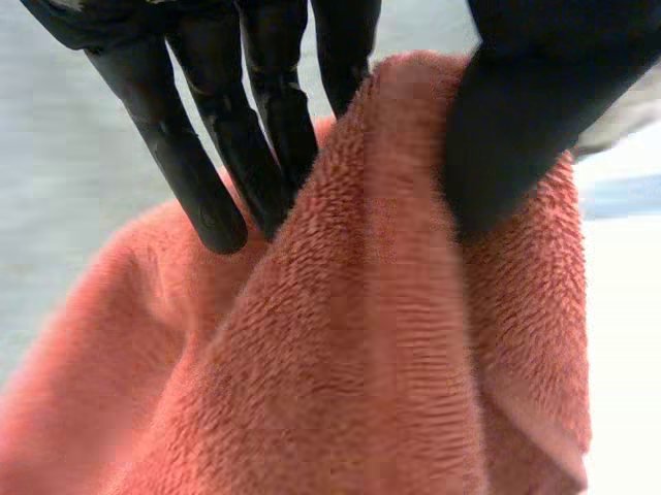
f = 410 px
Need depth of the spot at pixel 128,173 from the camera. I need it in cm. 59.9 cm
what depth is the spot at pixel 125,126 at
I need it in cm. 59.6 cm
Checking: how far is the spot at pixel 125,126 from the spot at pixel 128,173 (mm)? 70 mm
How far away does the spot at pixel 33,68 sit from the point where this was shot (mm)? 538 mm
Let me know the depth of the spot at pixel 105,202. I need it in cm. 58.4 cm
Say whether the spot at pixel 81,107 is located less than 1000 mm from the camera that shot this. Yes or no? yes
